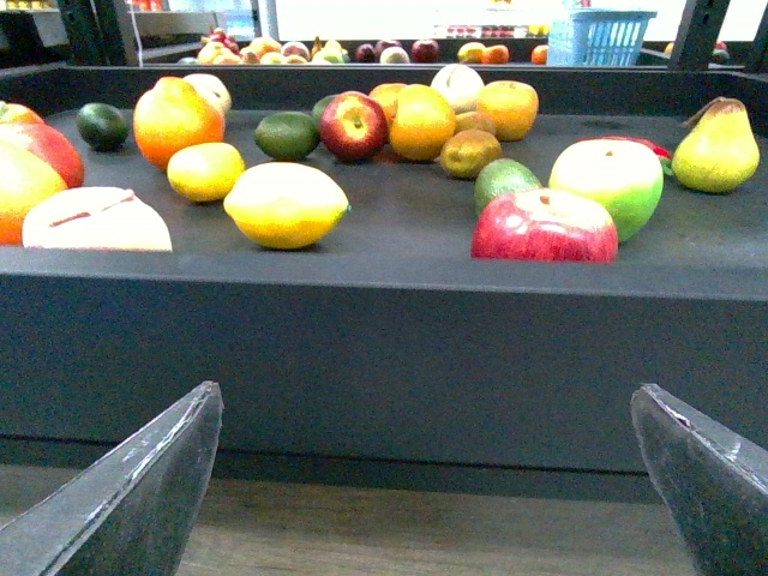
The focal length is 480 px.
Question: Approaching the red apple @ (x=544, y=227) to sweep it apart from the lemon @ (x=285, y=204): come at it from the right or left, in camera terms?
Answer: left

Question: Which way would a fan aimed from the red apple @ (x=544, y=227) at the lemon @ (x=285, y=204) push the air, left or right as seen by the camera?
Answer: left

